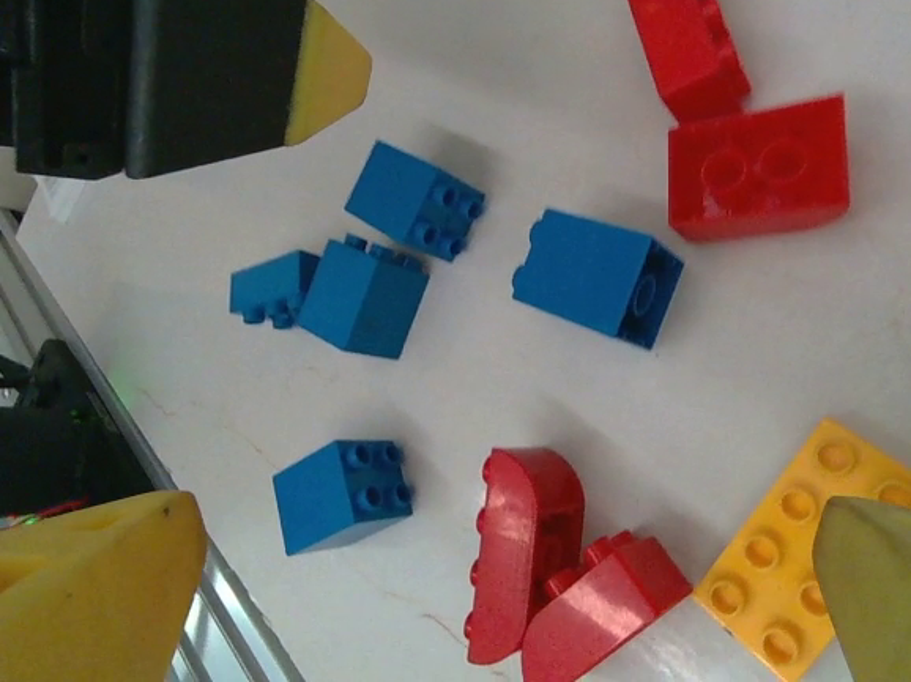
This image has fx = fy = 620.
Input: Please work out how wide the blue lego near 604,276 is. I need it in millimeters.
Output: Around 31 millimeters across.
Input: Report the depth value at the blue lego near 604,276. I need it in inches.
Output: Depth: 7.2 inches.
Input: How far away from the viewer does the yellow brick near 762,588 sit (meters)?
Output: The camera is 0.164 meters from the yellow brick near 762,588.
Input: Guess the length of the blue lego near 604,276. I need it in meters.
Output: About 0.049 meters, I think.
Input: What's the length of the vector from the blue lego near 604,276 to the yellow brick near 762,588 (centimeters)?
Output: Looks like 9.4 centimeters.
